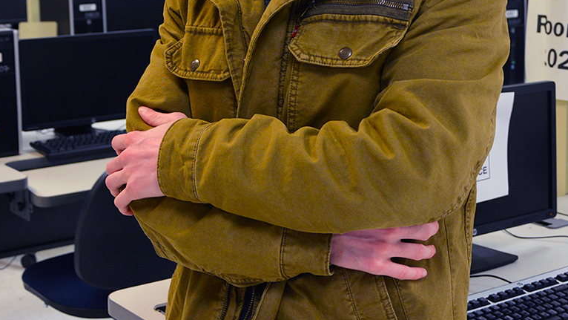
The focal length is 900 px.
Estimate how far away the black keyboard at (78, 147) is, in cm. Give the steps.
Opposite edges: (31, 145), (125, 131)
Real span ≈ 33.5 cm
Span in pixels = √((125 - 31)² + (145 - 131)²) = 95 px
Depth = focal length · real span / span in pixels = 900 · 33.5 / 95 = 317.4 cm
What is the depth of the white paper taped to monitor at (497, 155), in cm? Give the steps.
Opposite edges: (501, 92), (495, 198)
Real span ≈ 25.0 cm
Span in pixels = √((501 - 495)² + (198 - 92)²) = 106 px
Depth = focal length · real span / span in pixels = 900 · 25.0 / 106 = 212.3 cm
